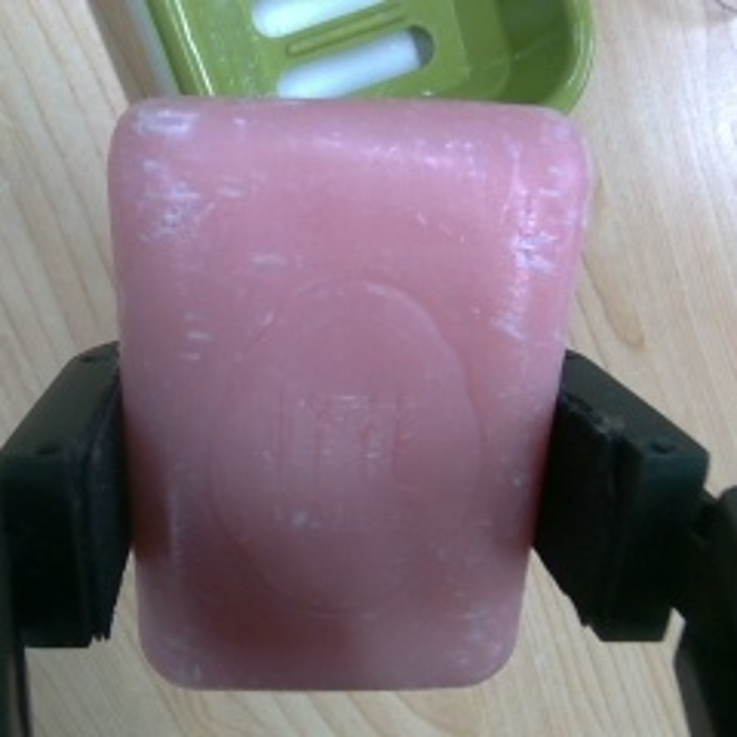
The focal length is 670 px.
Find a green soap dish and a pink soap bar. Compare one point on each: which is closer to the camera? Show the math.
Green soap dish: at (474, 50), depth ≈ 15.7 cm
Pink soap bar: at (351, 234), depth ≈ 6.1 cm
Comparison: 6.1 < 15.7
Answer: pink soap bar
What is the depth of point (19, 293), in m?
0.160
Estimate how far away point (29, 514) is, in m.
0.063
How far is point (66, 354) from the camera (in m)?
0.165
